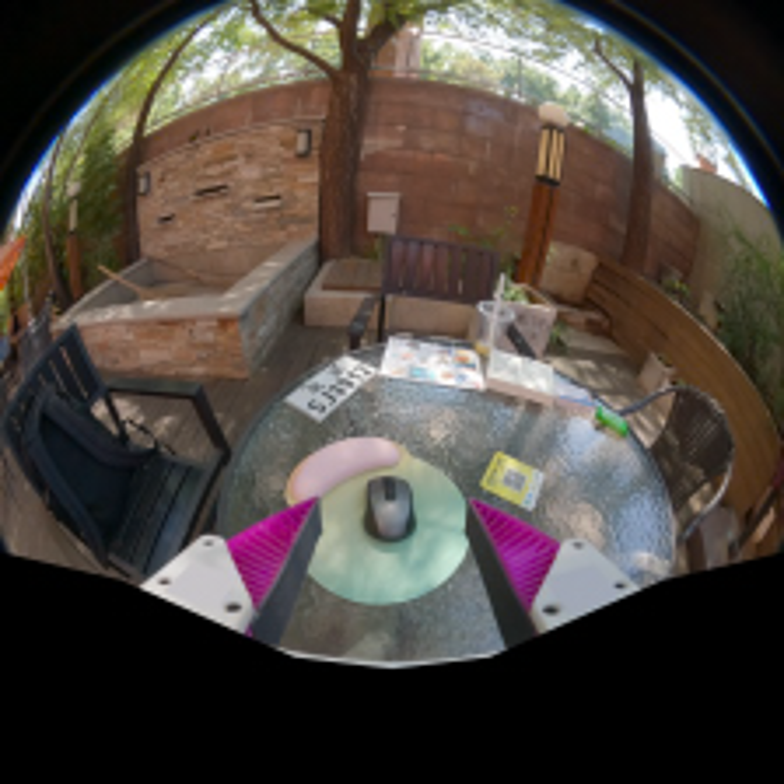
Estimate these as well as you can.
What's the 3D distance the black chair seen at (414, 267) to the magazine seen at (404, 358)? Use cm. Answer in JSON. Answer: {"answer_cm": 71.9}
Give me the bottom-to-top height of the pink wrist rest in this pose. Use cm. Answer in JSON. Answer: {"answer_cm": 2.8}
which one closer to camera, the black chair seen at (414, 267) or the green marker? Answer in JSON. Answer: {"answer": "green marker"}
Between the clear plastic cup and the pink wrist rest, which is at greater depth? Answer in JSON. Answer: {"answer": "clear plastic cup"}
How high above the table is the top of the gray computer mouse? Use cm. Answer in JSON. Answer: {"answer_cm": 3.7}
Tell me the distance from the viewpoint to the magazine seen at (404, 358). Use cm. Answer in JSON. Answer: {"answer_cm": 64.8}
